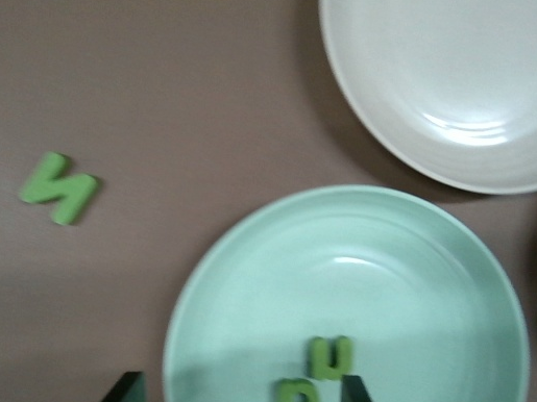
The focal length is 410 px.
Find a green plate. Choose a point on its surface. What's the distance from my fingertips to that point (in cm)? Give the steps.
Where the fingertips would meet: pixel (242, 399), depth ≈ 16.4 cm
Green plate: pixel (421, 253), depth ≈ 23.5 cm
Forward = object depth - fingertip depth = 23.5 - 16.4 = 7.1 cm
Right of the fingertips ≈ 10.0 cm
Down from the fingertips ≈ -5.8 cm
Total distance = √(forward² + right² + down²) = √(7.1² + 10.0² + (-5.8)²) = 13.6 cm
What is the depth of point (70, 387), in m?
0.229
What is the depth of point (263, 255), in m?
0.227
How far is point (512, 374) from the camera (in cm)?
22.7
